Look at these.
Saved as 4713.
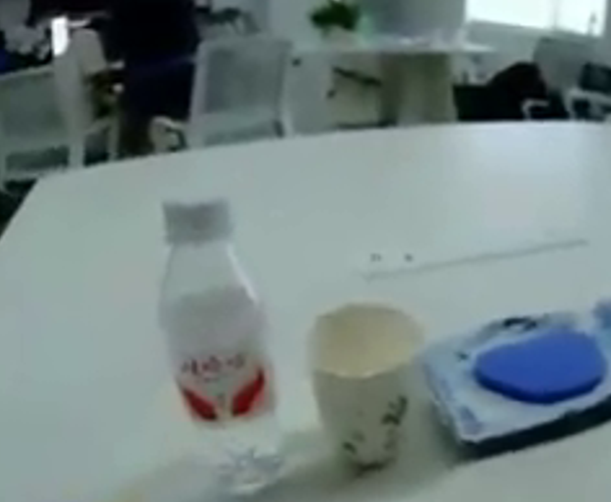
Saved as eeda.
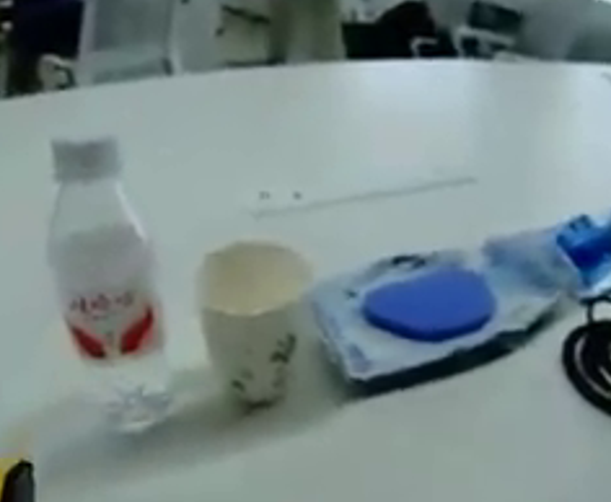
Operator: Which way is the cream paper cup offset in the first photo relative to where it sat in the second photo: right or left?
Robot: right
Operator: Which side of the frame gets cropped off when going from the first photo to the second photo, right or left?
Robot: left
